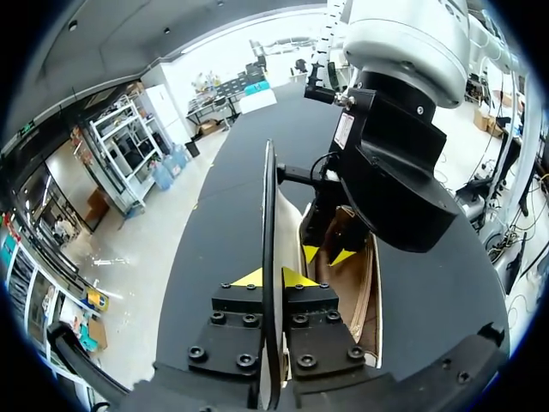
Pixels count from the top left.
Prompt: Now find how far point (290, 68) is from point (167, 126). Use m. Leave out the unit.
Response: 3.830

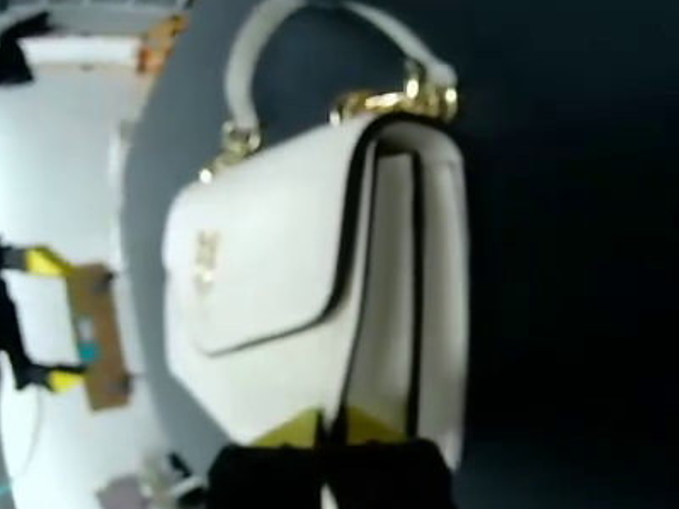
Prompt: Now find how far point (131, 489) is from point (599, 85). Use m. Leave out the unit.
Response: 3.109

